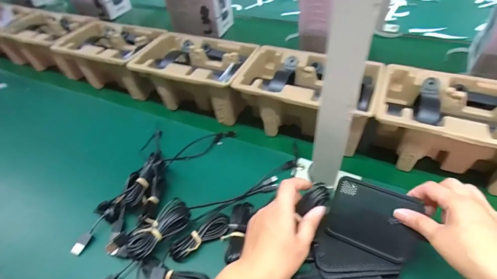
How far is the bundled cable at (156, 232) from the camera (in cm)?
39.0
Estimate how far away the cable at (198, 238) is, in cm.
38.8
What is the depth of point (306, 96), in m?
0.457
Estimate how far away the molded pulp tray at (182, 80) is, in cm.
59.1
